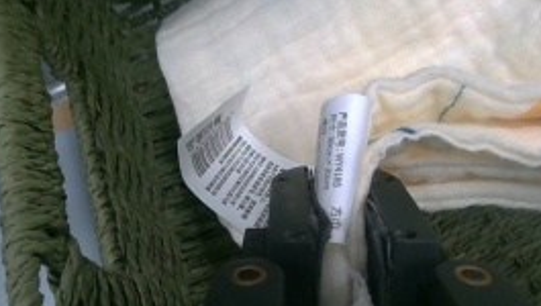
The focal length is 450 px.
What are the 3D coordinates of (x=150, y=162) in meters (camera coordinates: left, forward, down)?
(0.057, 0.215, 0.005)

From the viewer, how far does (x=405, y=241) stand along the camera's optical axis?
7.2 cm

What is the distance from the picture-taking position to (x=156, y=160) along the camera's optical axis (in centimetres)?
22.6

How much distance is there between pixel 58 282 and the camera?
0.323ft

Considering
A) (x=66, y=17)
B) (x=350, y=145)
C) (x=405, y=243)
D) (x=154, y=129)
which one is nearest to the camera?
(x=405, y=243)

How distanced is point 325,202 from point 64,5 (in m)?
0.150

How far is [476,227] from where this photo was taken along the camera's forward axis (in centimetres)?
18.8

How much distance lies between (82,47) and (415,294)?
166mm

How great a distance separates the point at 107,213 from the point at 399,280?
0.352ft

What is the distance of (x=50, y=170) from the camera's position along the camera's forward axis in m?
0.110

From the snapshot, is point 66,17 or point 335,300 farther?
point 66,17

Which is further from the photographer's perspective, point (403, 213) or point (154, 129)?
point (154, 129)

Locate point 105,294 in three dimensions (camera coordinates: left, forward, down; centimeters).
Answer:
(4.3, 11.6, 3.7)

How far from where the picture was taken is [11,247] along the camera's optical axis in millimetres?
91

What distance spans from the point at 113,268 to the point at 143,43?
161 mm

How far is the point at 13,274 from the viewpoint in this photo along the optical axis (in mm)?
89

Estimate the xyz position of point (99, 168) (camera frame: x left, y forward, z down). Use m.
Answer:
(0.060, 0.158, 0.006)

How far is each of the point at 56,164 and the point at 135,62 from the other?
153 mm

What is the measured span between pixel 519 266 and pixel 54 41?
200 mm

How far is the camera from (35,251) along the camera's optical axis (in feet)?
0.308

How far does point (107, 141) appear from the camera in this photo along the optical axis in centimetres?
17.3

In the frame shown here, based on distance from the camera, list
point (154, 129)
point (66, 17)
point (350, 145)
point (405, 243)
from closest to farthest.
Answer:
point (405, 243), point (350, 145), point (66, 17), point (154, 129)
